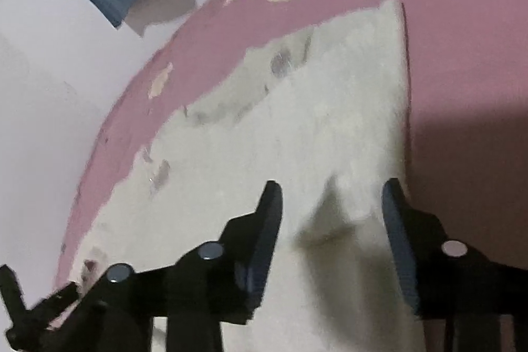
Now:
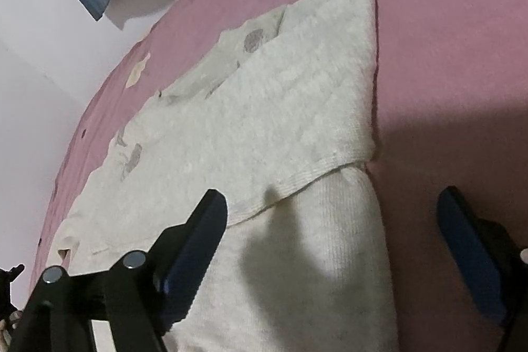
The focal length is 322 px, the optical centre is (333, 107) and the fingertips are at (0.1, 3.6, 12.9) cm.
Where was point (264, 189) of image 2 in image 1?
[300, 226]
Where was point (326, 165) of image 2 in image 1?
[363, 212]
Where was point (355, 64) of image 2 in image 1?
[388, 105]
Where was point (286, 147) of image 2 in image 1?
[321, 185]
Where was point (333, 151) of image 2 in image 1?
[369, 199]
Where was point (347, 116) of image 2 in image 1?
[382, 165]
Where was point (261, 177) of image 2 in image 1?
[297, 213]
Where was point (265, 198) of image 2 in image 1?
[301, 232]
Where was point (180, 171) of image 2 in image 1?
[211, 195]
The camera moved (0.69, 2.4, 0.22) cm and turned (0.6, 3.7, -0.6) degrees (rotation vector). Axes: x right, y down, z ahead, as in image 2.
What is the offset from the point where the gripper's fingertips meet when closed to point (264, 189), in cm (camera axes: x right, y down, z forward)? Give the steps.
Same point in image 1: (300, 226)
Lens distortion: too large to triangulate
Depth by eye ≈ 16.3 cm
Right of the camera ≈ -3.6 cm
Down from the camera ≈ 4.4 cm
Offset = (right, down, depth) - fingertips = (-3.6, 4.4, 16.3) - (0.1, 3.6, 12.9) = (-3.7, 0.8, 3.4) cm
Is that point where the fingertips would close? no
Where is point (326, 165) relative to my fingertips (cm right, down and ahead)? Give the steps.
Same point in image 1: (363, 212)
Lens distortion: small
With the camera's turn undone = (363, 212) rotated by (-0.6, -3.7, 0.6) degrees = (341, 216)
Disparity in y = 216 - 165 = 51 px
Pixels from centre = 216 - 107 = 109 px
Depth = (focal length × move down - pixels from centre × move ahead) / disparity = (322 × 2.4 - 109 × 0.22) / 51 = (772.8 - 23.98) / 51 = 748.82 / 51 = 14.7 cm
Right of the camera = (x - centre x) × depth / focal length = (326 - 333) × 14.7 / 322 = -0.3 cm
Down from the camera = (y - centre y) × depth / focal length = (165 - 107) × 14.7 / 322 = 2.6 cm
Offset = (right, down, depth) - fingertips = (-0.3, 2.6, 14.7) - (0.1, 3.6, 12.9) = (-0.4, -1.0, 1.8) cm
Is that point where the fingertips would close? no
